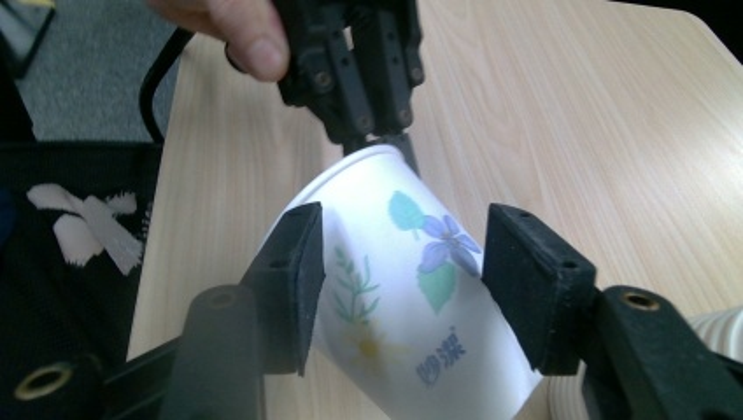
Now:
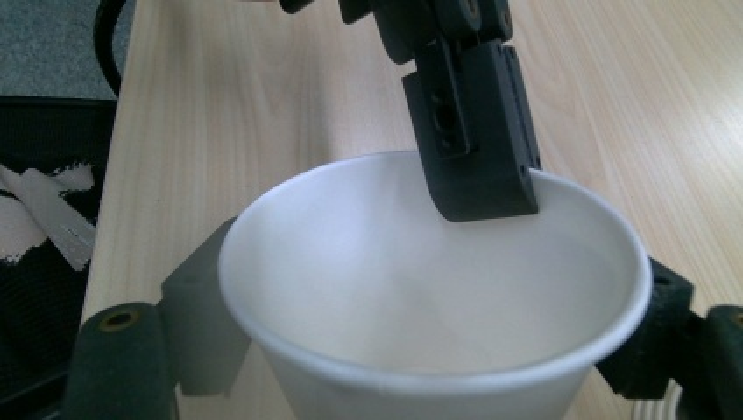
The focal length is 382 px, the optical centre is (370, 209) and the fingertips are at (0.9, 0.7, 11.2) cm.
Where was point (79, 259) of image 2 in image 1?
[126, 266]
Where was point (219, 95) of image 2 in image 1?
[237, 139]
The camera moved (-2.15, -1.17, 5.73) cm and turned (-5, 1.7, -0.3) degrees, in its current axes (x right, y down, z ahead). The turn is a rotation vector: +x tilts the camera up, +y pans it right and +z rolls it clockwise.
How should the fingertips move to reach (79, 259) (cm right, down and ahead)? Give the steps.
Same point in image 1: (126, 266)
Lens distortion: small
With the camera's turn undone = (126, 266) rotated by (5, -1.7, 0.3) degrees = (112, 232)
Disparity in x = 112 − 79 = 33 px
Pixels from centre = 112 − 370 = -258 px
Depth = (focal length × move right − pixels from centre × move ahead) ÷ disparity = (382 × (-2.15) − (-258) × 5.73) ÷ 33 = (-821.3 − (-1478.34)) ÷ 33 = 657.04 ÷ 33 = 19.9 cm
Right of the camera ≈ -15.3 cm
Down from the camera ≈ 2.7 cm
From the fingertips = (right, down, depth) − fingertips = (-15.3, 2.7, 19.9) − (0.9, 0.7, 11.2) = (-16.2, 2.0, 8.7) cm
Is that point where the fingertips would close? no
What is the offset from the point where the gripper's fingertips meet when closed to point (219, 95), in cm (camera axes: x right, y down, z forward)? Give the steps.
Same point in image 1: (237, 139)
Lens distortion: small
With the camera's turn undone = (237, 139) rotated by (5, -1.7, 0.3) degrees = (222, 102)
Disparity in y = 102 − 95 = 7 px, too small to triangulate
Depth ≈ 19.4 cm
Right of the camera = (x − centre x) × depth ÷ focal length = (219 − 370) × 19.4 ÷ 382 = -7.7 cm
Down from the camera = (y − centre y) × depth ÷ focal length = (95 − 209) × 19.4 ÷ 382 = -5.8 cm
From the fingertips = (right, down, depth) − fingertips = (-7.7, -5.8, 19.4) − (0.9, 0.7, 11.2) = (-8.6, -6.5, 8.2) cm
Is that point where the fingertips would close? no
